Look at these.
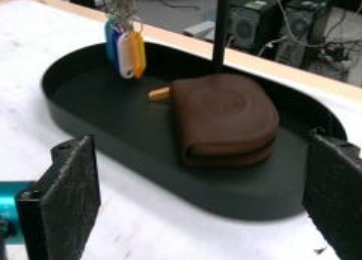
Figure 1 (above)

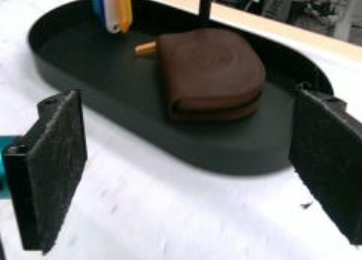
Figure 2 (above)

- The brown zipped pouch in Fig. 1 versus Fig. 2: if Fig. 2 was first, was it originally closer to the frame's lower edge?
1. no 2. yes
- 1
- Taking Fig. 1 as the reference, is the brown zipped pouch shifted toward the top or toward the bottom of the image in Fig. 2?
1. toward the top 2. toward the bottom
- 1
